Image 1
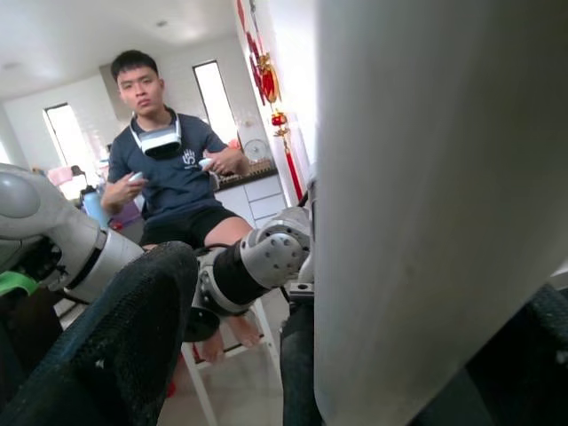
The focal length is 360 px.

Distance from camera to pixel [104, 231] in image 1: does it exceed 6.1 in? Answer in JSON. {"value": true}
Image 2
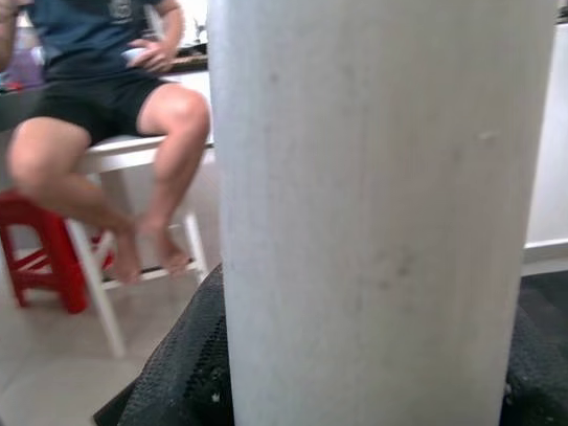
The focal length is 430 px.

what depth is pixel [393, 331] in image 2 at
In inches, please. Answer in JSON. {"value_in": 2.3}
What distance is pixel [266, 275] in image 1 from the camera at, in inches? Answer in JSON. {"value_in": 12.4}
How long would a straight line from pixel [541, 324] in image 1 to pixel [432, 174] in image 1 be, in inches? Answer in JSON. {"value_in": 1.6}
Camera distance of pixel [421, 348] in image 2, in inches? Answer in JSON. {"value_in": 2.4}
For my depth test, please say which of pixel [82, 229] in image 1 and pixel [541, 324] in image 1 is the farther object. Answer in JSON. {"value": "pixel [82, 229] in image 1"}
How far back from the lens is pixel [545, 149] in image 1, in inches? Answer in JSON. {"value_in": 1.6}
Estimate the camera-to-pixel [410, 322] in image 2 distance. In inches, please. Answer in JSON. {"value_in": 2.3}
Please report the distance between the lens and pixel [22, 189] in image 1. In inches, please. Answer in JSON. {"value_in": 9.8}
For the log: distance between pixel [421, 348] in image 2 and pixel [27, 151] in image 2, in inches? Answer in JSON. {"value_in": 43.8}
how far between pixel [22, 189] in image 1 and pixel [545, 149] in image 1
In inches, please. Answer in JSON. {"value_in": 11.8}
